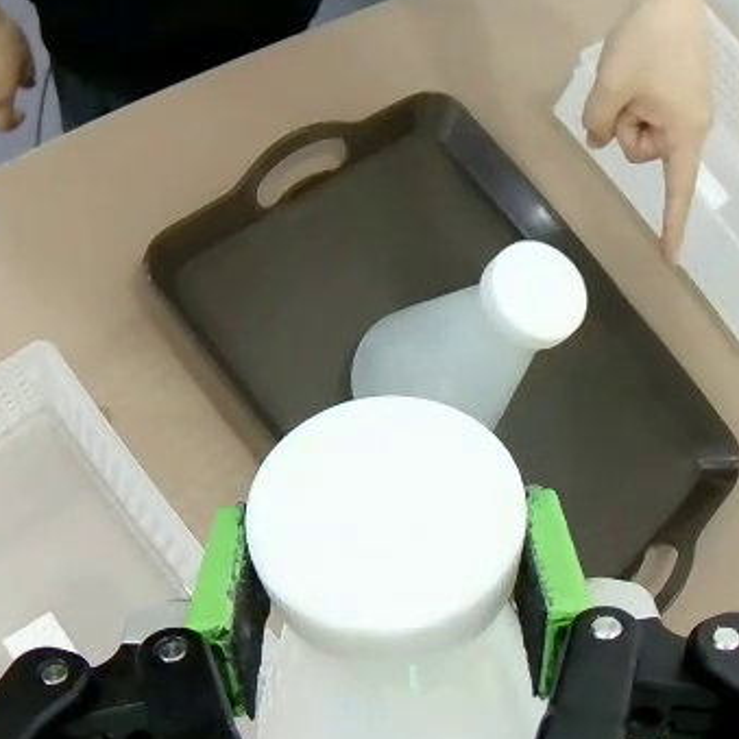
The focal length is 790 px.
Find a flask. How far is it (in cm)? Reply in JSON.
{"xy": [471, 343], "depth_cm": 40.0}
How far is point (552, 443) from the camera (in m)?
0.55
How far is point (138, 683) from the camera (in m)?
0.10
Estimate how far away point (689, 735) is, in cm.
9.5
